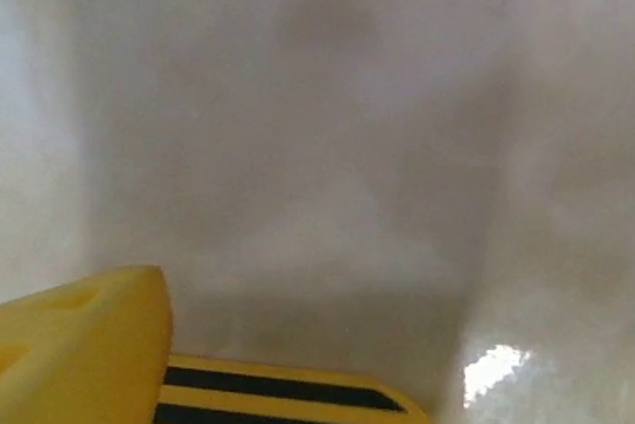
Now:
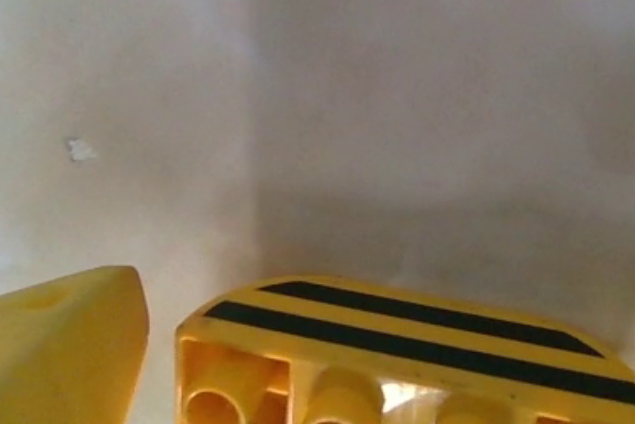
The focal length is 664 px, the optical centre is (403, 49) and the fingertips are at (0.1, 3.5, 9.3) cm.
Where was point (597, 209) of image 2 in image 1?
[396, 271]
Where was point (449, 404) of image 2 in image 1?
out of view
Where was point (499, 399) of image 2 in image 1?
out of view
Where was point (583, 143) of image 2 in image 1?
[376, 211]
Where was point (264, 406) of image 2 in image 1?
out of view
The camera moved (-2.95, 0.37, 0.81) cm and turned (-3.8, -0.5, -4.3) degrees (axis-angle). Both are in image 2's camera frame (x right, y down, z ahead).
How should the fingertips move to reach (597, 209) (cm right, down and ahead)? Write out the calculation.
Same point in image 1: (396, 271)
Lens distortion: small
Without the rotation = (396, 271) rotated by (3.8, 0.5, 4.3) degrees = (387, 222)
Parallax in x = 387 - 597 = -210 px
Pixels from centre = 387 - 403 = -16 px
Depth = (focal length × move right - pixels from centre × move ahead) / parallax = (664 × (-2.95) - (-16) × 0.81) / (-210) = (-1958.8 - (-12.96)) / (-210) = -1945.84 / (-210) = 9.3 cm
Right of the camera = (x - centre x) × depth / focal length = (597 - 403) × 9.3 / 664 = 2.7 cm
Down from the camera = (y - centre y) × depth / focal length = (209 - 49) × 9.3 / 664 = 2.2 cm
From the fingertips = (right, down, depth) - fingertips = (2.7, 2.2, 9.3) - (0.1, 3.5, 9.3) = (2.6, -1.3, 0.0) cm
Would the fingertips close on that exact spot? maybe
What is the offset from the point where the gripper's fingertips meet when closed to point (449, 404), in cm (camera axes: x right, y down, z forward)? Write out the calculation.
Same point in image 1: out of view, so can't triangulate
Estimated depth ≈ 7.9 cm
Right of the camera = (x - centre x) × depth / focal length = (449 - 403) × 7.9 / 664 = 0.5 cm
Down from the camera = (y - centre y) × depth / focal length = (404 - 49) × 7.9 / 664 = 4.2 cm
From the fingertips = (right, down, depth) - fingertips = (0.5, 4.2, 7.9) - (0.1, 3.5, 9.3) = (0.4, 0.7, -1.4) cm
Would the fingertips close on that exact spot? yes
